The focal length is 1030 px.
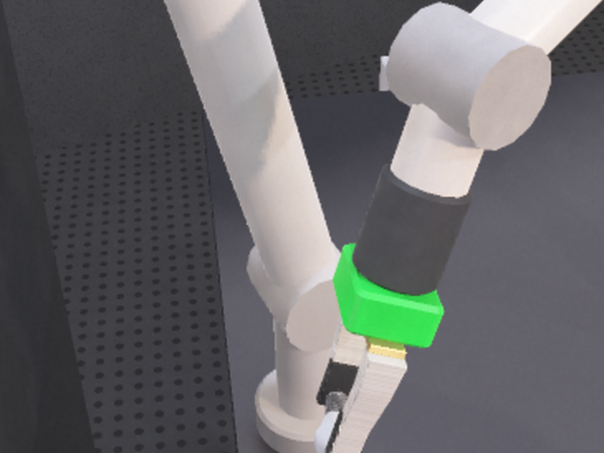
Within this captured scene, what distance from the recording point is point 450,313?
117.4 cm

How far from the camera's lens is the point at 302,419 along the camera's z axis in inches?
39.42

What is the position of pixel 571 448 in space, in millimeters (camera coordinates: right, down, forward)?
(262, 216, 1017)

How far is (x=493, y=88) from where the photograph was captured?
590 mm

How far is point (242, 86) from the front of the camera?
749 mm

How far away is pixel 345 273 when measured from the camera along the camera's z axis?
2.250 feet

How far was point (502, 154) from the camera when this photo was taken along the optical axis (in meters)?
1.428

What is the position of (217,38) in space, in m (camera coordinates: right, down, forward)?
(-0.059, -0.132, 0.720)

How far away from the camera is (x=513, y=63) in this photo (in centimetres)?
58.9

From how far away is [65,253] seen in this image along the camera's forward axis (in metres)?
2.770

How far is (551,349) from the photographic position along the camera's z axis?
112.6cm
